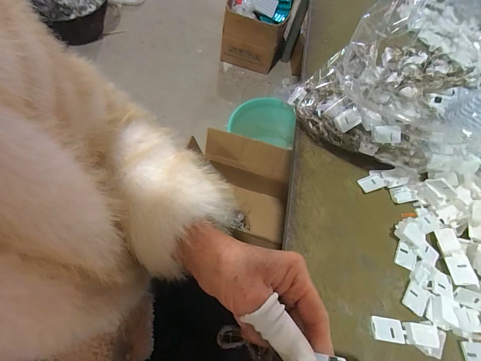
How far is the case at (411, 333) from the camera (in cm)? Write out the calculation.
Edges: (371, 327), (439, 338)
Actual size: about 6.4 cm
Size in pixels = sqrt((439 - 371)^2 + (338 - 327)^2) = 69 px
Focal length: about 270 px
Depth = focal length * actual size / size in pixels = 270 * 6.4 / 69 = 25.0 cm
